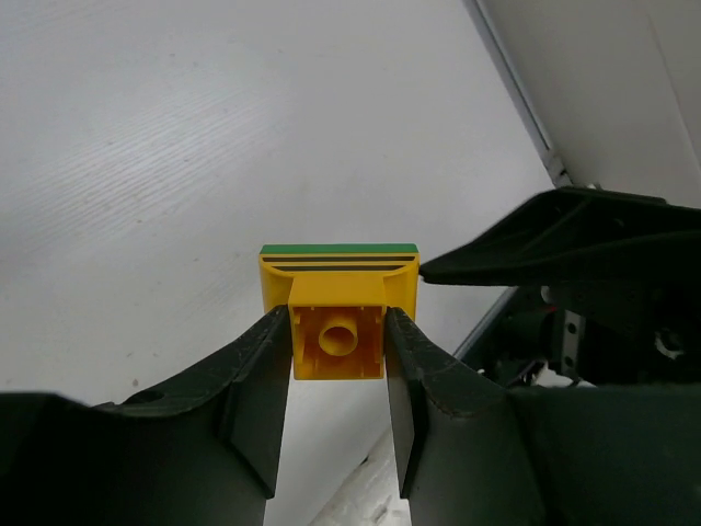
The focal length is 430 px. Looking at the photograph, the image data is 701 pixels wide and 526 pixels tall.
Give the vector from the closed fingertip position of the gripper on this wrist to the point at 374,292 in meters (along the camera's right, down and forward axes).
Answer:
(0.013, -0.009, -0.007)

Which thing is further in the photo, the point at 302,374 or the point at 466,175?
the point at 466,175

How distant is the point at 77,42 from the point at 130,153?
0.296ft

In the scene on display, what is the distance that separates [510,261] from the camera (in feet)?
0.548

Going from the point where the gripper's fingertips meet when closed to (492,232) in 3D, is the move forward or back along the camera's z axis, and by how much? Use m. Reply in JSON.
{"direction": "forward", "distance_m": 0.039}

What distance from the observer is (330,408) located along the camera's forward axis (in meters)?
0.416

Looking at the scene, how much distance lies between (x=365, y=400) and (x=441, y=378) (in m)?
0.370

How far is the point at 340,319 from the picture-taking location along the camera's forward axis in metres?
0.139

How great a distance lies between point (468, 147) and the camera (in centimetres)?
53.7

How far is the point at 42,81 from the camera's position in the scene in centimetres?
31.3

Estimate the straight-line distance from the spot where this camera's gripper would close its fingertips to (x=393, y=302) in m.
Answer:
0.023

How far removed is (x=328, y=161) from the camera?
1.417ft

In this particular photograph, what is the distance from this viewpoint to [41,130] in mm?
310

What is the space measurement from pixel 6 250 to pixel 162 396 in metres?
0.307

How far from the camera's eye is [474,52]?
555 millimetres

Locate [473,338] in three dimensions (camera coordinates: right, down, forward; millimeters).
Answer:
(145, 83, 518)

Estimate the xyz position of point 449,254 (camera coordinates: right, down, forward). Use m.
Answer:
(0.040, -0.006, 0.180)

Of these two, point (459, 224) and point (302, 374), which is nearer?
point (302, 374)

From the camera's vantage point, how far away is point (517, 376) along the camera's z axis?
0.543 meters

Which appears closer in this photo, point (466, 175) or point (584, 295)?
point (584, 295)

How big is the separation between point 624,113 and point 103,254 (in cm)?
64.2

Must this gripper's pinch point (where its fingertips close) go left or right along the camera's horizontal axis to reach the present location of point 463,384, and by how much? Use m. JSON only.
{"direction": "right", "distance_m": 0.026}

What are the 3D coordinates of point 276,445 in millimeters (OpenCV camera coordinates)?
(-21, 49, 119)

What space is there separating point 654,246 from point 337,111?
0.355 metres

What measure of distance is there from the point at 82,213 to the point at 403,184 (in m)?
0.310

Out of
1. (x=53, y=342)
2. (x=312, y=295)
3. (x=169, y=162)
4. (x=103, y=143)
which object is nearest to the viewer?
(x=312, y=295)

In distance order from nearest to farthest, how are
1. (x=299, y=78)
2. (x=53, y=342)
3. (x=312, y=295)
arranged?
(x=312, y=295), (x=53, y=342), (x=299, y=78)
